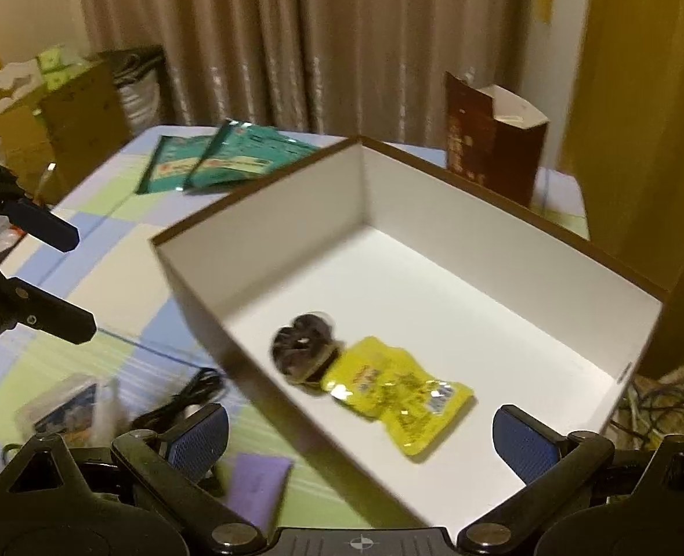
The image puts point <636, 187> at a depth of 57.9cm.
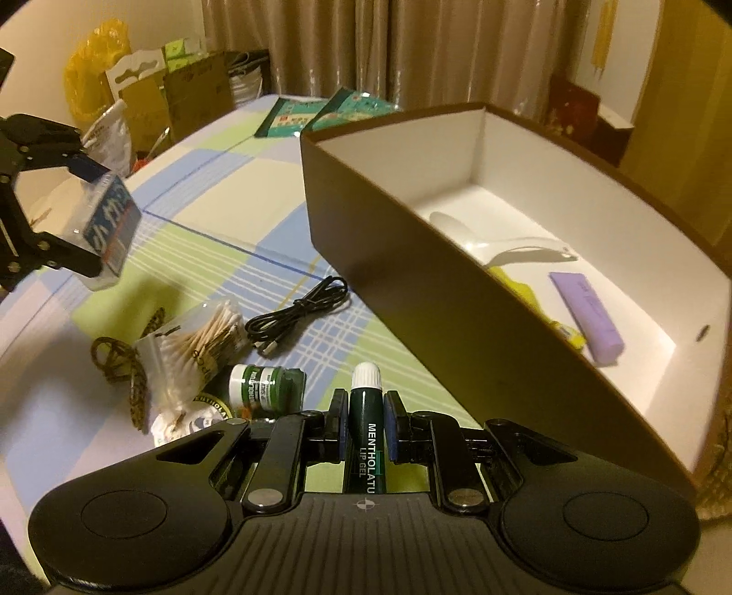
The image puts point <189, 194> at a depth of 41.0cm.
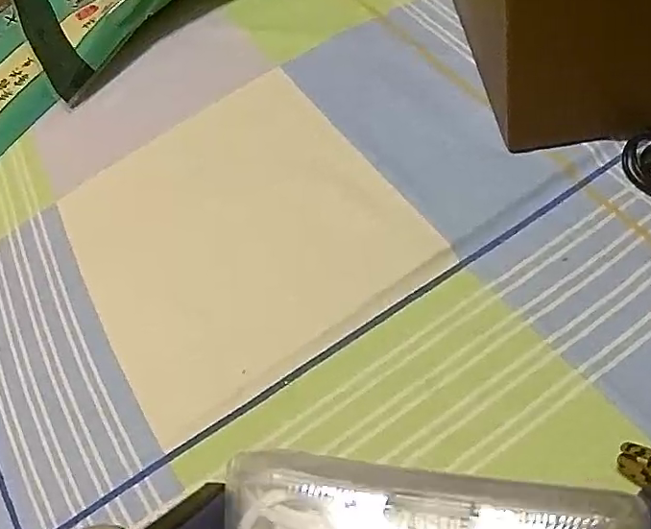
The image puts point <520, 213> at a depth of 32.4cm.
